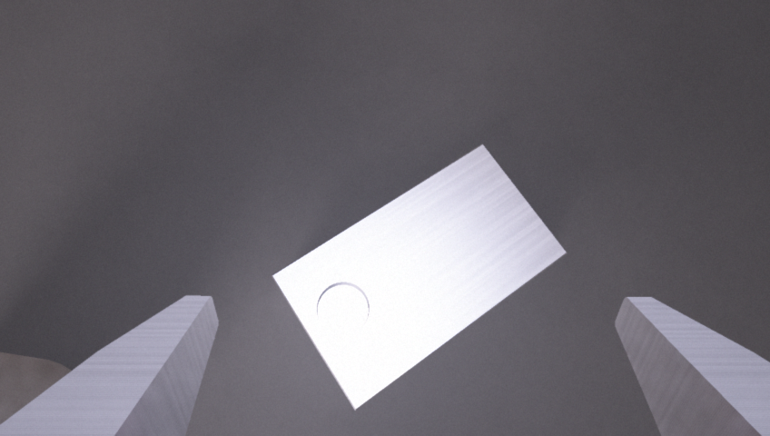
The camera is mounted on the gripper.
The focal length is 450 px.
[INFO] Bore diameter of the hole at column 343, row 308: 0.7 in
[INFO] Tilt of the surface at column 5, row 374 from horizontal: 84 deg
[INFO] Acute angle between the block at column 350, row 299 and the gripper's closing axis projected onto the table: 35 deg
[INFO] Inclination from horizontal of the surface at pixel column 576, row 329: 0 deg
